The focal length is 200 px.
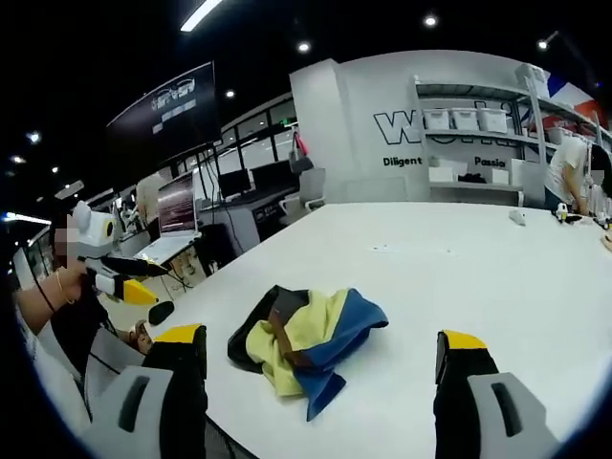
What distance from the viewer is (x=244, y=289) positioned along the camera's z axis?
52.0 centimetres

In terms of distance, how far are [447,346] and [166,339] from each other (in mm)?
138

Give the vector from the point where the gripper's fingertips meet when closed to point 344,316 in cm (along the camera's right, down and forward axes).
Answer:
(3.2, 6.5, 17.4)

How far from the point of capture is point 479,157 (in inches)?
71.70

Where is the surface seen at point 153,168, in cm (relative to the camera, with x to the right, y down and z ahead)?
(-61.5, -26.6, 53.7)

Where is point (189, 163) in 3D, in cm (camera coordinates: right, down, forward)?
(-393.7, -233.3, 501.2)

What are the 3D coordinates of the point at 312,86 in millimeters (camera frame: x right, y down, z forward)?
(-75, -2139, 2231)

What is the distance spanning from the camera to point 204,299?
492 millimetres

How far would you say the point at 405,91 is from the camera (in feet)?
6.346

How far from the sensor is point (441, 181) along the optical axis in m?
1.749

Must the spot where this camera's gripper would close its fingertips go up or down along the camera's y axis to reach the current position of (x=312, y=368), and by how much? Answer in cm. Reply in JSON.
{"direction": "down", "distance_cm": 12.3}

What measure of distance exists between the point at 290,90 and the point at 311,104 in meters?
1.113

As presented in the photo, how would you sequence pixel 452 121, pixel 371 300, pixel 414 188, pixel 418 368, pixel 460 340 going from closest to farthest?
1. pixel 460 340
2. pixel 418 368
3. pixel 371 300
4. pixel 452 121
5. pixel 414 188

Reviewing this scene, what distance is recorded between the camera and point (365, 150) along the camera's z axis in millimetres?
2525

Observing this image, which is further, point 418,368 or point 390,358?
point 390,358

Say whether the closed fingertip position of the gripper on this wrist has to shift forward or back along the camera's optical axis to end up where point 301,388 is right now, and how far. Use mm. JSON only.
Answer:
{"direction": "forward", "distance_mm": 95}

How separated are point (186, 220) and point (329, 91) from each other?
253.5 cm

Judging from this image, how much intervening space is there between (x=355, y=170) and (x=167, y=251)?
244.7 cm

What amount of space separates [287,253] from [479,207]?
3.211ft

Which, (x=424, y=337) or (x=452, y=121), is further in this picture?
(x=452, y=121)

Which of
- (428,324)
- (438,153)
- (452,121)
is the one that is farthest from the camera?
(438,153)

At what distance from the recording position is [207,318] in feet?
1.350

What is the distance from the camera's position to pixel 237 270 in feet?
2.092

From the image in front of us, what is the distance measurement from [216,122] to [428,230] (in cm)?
83.7

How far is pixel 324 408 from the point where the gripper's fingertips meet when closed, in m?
0.183

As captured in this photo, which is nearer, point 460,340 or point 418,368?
point 460,340

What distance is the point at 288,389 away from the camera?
0.718ft
